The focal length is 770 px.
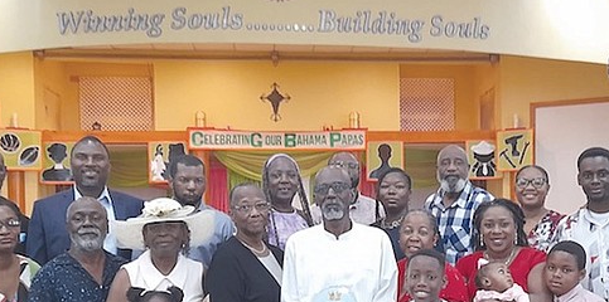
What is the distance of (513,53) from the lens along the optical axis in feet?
19.9

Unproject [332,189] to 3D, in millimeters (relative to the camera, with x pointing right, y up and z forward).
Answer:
(98, -136, 2730)

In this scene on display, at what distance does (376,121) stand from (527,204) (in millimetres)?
5684

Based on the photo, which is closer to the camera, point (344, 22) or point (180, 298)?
point (180, 298)

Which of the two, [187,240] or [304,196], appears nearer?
[187,240]

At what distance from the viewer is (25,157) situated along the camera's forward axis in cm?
782

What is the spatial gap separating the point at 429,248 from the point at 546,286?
1.48 ft

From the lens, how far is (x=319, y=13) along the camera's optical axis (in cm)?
592

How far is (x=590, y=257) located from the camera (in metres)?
2.96

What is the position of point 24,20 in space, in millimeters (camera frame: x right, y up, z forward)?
(-2061, 962, 5843)

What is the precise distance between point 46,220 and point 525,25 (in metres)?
4.25

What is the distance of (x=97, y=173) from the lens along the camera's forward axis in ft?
10.6

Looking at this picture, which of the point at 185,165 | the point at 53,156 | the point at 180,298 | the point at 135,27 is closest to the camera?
the point at 180,298

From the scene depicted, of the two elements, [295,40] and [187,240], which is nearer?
[187,240]

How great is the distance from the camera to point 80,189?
325 cm

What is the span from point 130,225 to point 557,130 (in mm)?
6250

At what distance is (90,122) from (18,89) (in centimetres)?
145

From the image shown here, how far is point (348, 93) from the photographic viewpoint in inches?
363

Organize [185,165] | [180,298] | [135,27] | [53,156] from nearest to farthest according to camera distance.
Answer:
[180,298] → [185,165] → [135,27] → [53,156]

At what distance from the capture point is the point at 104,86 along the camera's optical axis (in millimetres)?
9646

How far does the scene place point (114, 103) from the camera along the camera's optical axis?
9.64 m

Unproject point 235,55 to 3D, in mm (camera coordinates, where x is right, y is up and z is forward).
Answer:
(-801, 1104, 9049)

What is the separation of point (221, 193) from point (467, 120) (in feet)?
10.8
